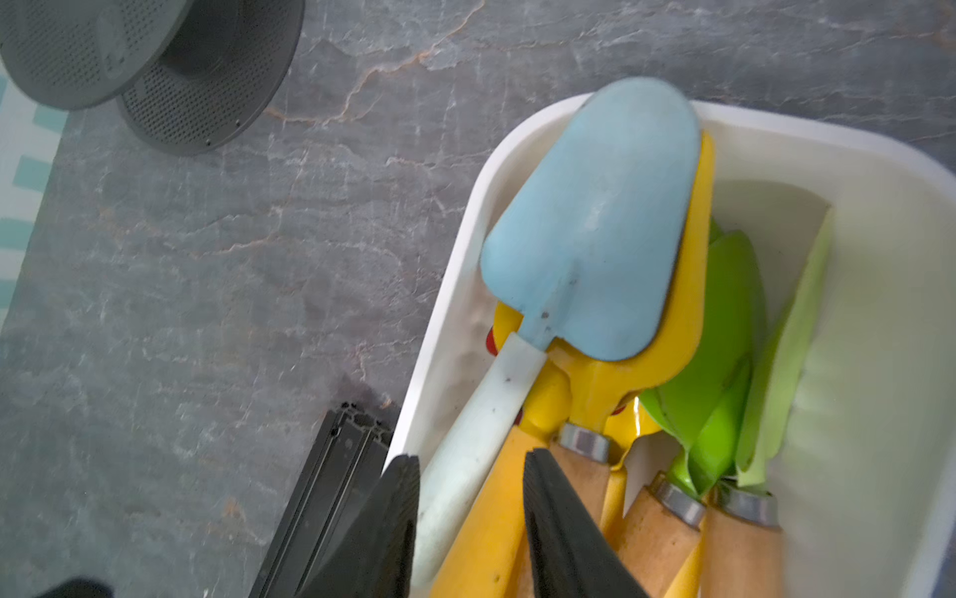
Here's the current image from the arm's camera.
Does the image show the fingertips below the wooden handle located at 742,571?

no

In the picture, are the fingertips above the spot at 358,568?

yes

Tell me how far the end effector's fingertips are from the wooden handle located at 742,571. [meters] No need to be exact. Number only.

0.11

